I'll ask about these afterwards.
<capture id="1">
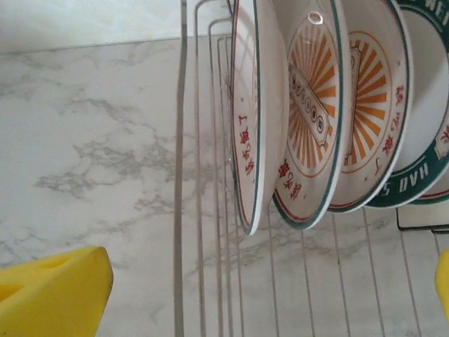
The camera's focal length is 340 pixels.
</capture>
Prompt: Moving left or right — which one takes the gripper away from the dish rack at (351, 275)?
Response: left

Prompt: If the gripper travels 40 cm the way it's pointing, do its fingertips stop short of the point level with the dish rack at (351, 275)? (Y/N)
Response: N

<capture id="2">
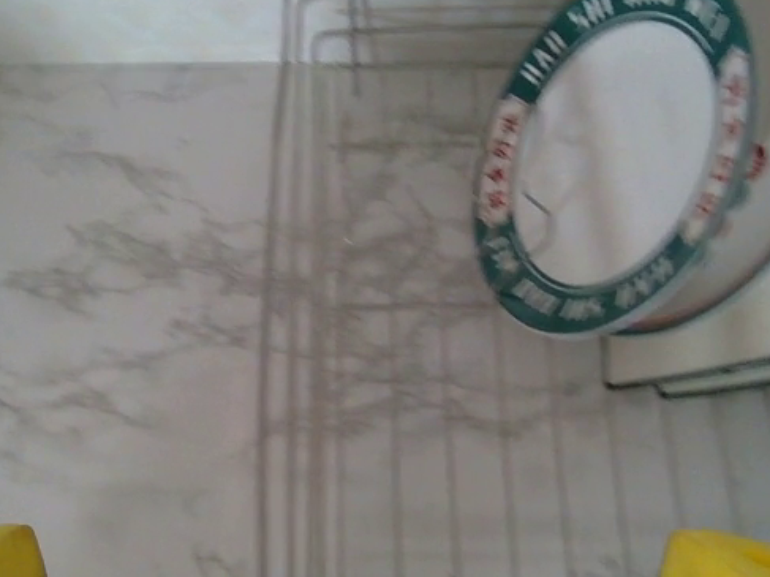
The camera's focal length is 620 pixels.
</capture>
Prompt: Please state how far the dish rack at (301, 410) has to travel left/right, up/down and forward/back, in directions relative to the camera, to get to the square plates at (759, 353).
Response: right 21.1 cm, up 3.9 cm and back 10.0 cm

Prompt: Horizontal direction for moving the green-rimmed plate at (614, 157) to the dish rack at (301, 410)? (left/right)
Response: left

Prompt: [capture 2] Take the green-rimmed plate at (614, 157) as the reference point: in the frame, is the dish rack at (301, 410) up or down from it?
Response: down

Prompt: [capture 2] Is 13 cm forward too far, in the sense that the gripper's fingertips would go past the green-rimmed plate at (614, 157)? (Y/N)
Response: N

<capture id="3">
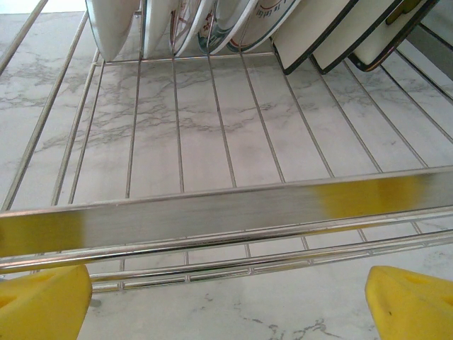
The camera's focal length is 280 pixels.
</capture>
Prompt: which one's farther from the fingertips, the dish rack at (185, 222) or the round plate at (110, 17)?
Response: the round plate

